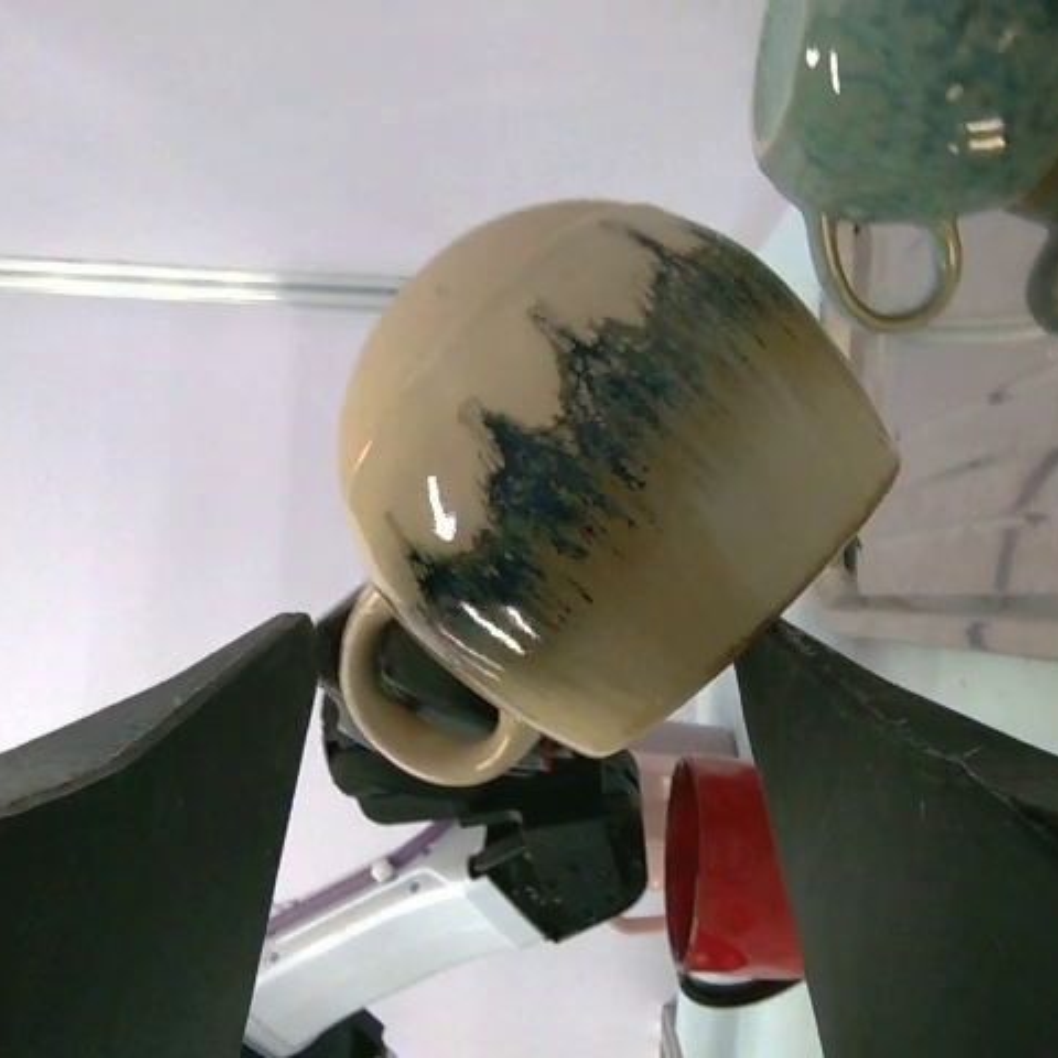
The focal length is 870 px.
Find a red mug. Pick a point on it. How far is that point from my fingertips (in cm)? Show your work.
Where the fingertips would meet: at (525, 632), depth ~ 14.9 cm
Red mug: at (730, 926), depth ~ 32.8 cm
Forward = object depth - fingertip depth = 32.8 - 14.9 = 17.9 cm
Right of the fingertips ~ 7.7 cm
Down from the fingertips ~ 13.3 cm
Total distance = sqrt(forward**2 + right**2 + down**2) = sqrt(17.9**2 + 7.7**2 + 13.3**2) = 23.6 cm
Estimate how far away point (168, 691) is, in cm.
10.7
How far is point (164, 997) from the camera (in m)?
0.09
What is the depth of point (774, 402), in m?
0.12
